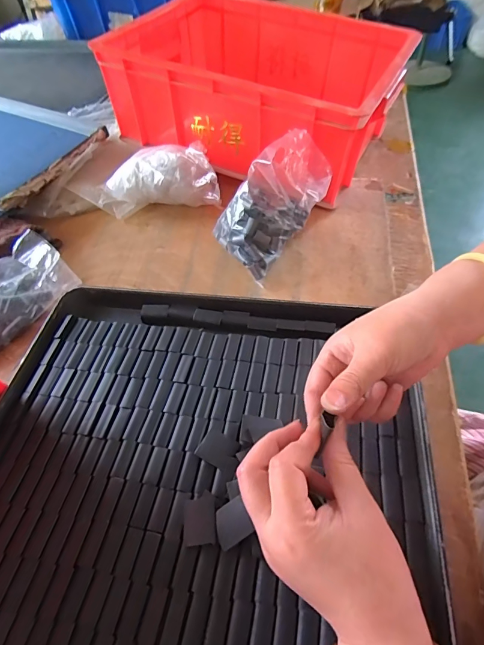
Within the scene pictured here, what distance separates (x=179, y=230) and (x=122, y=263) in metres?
0.092

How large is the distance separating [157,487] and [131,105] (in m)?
0.530

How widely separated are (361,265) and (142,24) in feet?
1.649

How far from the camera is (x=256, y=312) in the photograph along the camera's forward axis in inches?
16.58

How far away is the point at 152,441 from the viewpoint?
13.49 inches

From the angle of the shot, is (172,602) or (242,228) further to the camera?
(242,228)

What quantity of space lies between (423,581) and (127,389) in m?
0.284

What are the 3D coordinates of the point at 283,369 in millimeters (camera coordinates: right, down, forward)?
(41, 46, 375)

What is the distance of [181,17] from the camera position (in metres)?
0.618

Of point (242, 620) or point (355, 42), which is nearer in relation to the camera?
point (242, 620)

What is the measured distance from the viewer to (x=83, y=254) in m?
0.522

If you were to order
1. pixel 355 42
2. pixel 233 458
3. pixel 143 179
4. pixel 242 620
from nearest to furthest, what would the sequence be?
pixel 242 620, pixel 233 458, pixel 143 179, pixel 355 42

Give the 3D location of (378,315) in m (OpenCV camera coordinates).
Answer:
(0.101, -0.005, 0.278)

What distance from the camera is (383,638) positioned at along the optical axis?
0.195 m

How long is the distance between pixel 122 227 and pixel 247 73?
1.330 ft

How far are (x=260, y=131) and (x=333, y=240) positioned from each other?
0.173 metres

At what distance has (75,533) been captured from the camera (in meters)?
0.305

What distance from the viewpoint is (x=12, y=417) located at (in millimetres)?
370

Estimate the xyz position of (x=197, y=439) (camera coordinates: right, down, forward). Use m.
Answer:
(-0.039, 0.103, 0.340)

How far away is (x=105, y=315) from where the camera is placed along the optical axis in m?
0.437

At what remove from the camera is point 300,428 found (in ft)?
0.841

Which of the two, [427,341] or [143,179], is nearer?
[427,341]

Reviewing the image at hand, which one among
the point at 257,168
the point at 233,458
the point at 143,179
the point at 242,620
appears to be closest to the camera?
the point at 242,620
